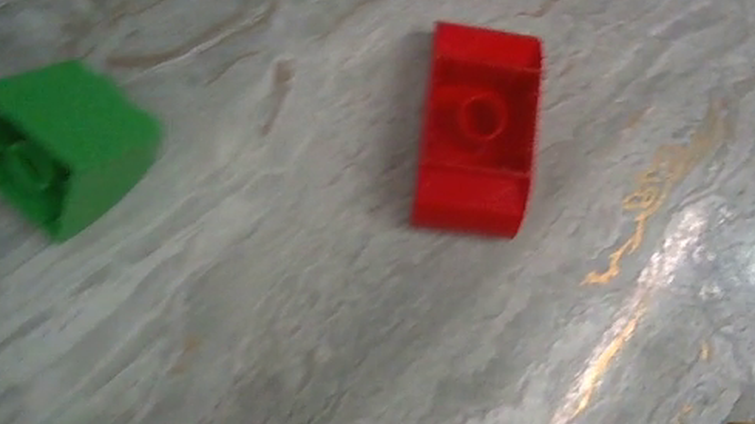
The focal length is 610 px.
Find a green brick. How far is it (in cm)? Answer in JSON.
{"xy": [60, 145], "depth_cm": 14.5}
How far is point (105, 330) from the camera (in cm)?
17.2
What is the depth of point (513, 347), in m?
0.187
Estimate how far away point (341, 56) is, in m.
0.187
